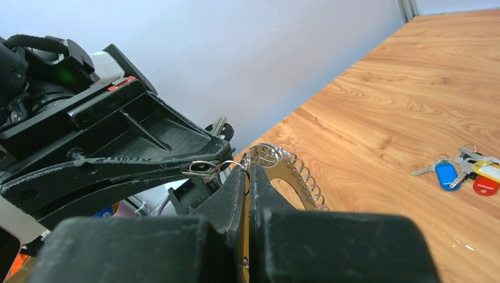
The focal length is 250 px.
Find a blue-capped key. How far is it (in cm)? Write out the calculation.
Pixel: (445, 168)
Edge pixels: (438, 179), (456, 172)
Size in the image = sqrt((456 - 438)^2 + (179 - 172)^2) = 19 px
Actual size ≈ 2.5 cm
Depth = focal length * actual size / size in the image = 250 * 2.5 / 19 = 32.9 cm
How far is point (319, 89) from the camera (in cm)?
78.6
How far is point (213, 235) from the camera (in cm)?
4.2
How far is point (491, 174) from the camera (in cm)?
31.2
